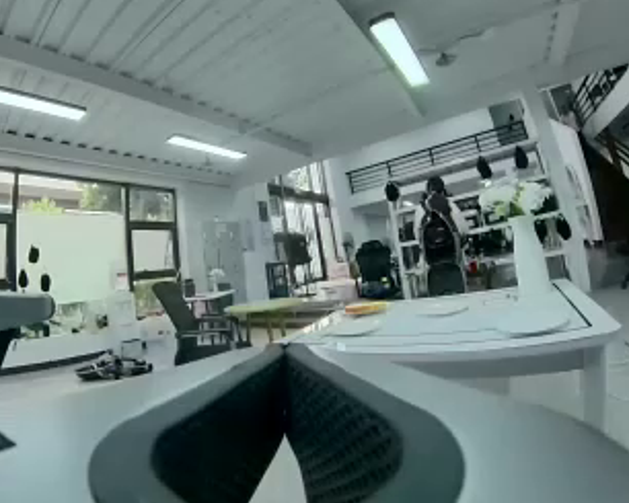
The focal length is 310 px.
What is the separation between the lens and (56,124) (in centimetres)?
278.8

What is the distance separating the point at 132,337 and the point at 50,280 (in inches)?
53.83

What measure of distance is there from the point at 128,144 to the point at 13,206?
5.939ft

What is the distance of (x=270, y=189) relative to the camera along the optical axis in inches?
237.38

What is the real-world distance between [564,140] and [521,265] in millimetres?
5968

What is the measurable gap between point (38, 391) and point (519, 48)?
631.9 centimetres

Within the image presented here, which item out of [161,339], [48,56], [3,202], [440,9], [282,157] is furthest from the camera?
[282,157]

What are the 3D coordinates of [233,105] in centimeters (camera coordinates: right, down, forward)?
(-95.5, -171.6, 330.4)

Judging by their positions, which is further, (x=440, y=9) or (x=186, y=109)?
(x=186, y=109)

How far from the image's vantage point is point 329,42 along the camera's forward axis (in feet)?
7.93

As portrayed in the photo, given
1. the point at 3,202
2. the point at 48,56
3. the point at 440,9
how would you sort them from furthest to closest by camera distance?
the point at 3,202, the point at 440,9, the point at 48,56

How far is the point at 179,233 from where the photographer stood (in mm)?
5099

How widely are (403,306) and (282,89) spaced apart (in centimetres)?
292.0

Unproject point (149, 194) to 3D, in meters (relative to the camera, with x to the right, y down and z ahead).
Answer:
(-2.816, -0.918, 4.760)

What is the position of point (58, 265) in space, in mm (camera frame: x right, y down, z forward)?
(-3452, 323, 3459)

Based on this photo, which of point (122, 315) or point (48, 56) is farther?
point (122, 315)

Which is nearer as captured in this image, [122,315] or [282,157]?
[122,315]

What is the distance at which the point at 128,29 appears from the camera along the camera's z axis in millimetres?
1757

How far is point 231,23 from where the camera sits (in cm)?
197.8

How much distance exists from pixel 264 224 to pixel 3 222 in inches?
175.28

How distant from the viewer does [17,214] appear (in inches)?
118.23

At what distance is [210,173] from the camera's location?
17.799ft

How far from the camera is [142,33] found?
1849 millimetres
